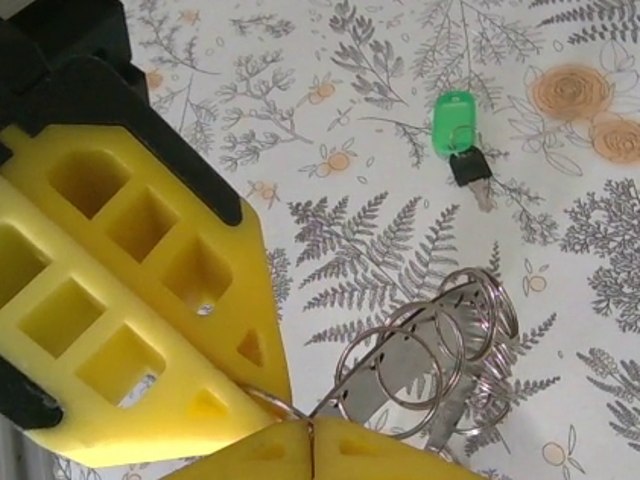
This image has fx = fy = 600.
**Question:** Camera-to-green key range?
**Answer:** Roughly 31.6 centimeters.

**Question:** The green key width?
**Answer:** Roughly 2.1 centimeters.

